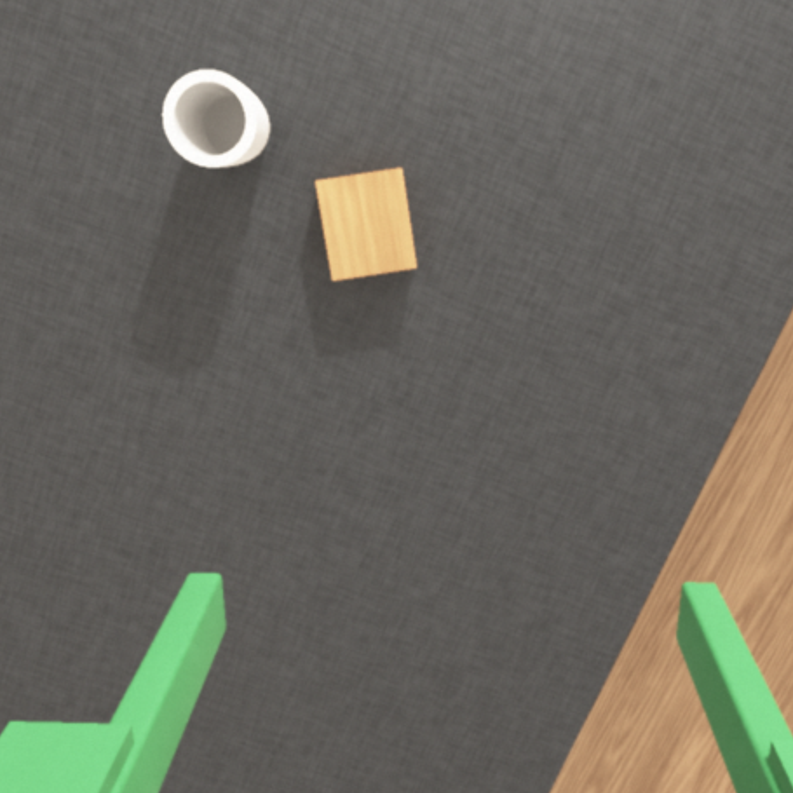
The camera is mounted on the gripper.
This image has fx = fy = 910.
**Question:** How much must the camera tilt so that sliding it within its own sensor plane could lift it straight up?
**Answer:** Around 76°.

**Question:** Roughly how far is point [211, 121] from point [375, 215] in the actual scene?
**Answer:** Around 8 cm.

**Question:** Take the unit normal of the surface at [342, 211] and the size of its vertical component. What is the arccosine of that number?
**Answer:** Around 0°.

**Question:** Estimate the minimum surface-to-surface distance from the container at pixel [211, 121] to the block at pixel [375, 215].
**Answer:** Around 3 cm.

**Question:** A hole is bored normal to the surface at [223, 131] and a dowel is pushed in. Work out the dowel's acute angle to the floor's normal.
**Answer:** Around 0°.

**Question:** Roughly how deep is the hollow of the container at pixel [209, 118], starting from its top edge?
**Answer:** Around 6 cm.

